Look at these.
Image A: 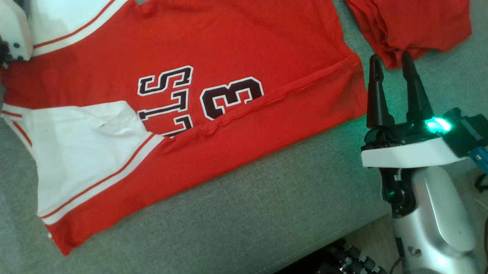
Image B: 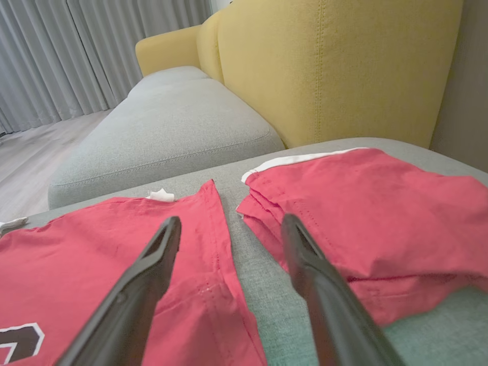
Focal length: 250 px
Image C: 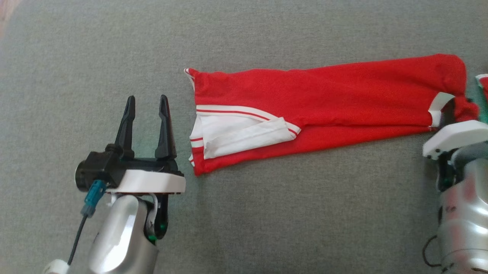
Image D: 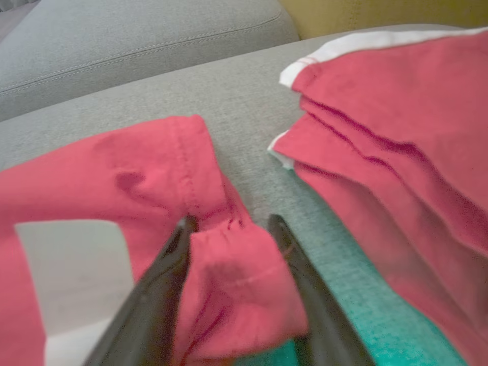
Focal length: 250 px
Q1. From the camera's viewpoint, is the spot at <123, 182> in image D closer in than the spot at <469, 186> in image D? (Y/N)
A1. N

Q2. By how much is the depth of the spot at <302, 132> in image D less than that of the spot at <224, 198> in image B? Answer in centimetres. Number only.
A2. 16.9

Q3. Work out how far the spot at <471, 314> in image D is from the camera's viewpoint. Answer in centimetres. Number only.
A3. 7.0

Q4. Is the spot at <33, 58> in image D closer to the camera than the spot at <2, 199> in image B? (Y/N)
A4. Y

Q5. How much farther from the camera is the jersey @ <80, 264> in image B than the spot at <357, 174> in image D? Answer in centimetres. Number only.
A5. 11.4

